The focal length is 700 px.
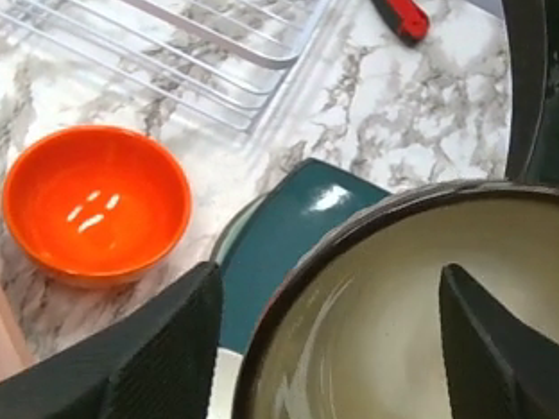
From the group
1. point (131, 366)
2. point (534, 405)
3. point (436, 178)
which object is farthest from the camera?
point (436, 178)

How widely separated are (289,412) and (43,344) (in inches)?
12.86

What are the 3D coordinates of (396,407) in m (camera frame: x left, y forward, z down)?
(-0.029, 0.170, 0.048)

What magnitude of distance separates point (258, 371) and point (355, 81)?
51.7cm

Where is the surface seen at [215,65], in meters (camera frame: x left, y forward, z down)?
(0.053, 0.612, -0.125)

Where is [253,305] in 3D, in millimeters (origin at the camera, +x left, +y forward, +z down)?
(15, 453, 61)

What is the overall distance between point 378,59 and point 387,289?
53.4 cm

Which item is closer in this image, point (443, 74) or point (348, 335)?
point (348, 335)

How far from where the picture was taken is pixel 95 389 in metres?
0.09

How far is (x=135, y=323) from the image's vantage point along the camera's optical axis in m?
0.11

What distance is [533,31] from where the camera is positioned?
21.5cm

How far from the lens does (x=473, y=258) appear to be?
0.516 ft

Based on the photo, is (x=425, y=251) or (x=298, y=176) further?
(x=298, y=176)

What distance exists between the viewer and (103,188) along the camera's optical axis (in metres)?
0.48

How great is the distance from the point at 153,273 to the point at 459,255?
36.0cm

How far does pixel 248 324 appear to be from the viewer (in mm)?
443

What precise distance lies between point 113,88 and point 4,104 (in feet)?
0.26

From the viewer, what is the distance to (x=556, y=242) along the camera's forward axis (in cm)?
15.1

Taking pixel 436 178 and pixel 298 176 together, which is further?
pixel 436 178

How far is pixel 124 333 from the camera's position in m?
0.11

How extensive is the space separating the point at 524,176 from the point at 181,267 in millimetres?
326

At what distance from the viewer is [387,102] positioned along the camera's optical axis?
636 millimetres

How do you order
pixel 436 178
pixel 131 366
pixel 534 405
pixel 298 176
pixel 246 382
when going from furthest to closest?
1. pixel 436 178
2. pixel 298 176
3. pixel 246 382
4. pixel 131 366
5. pixel 534 405
